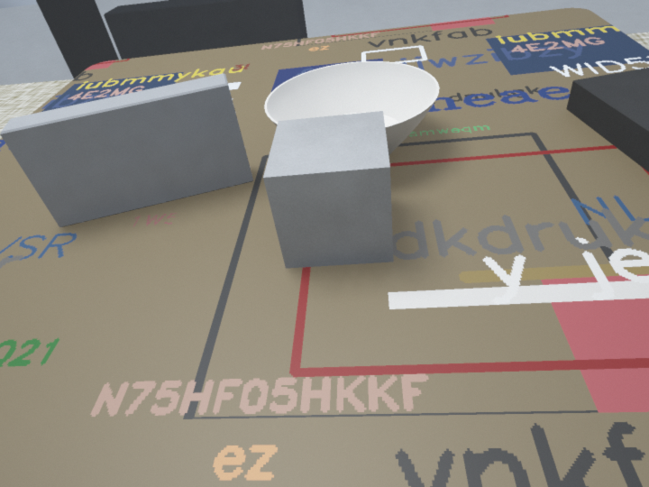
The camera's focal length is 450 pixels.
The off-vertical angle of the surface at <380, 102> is 38°.
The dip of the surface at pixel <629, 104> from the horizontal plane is 0°.
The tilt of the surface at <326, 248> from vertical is 0°.
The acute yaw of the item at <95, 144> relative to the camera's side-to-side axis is 14°.
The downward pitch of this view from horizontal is 40°.
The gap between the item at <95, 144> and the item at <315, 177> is 3.5 centimetres.
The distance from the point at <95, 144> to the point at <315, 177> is 11.9 centimetres.
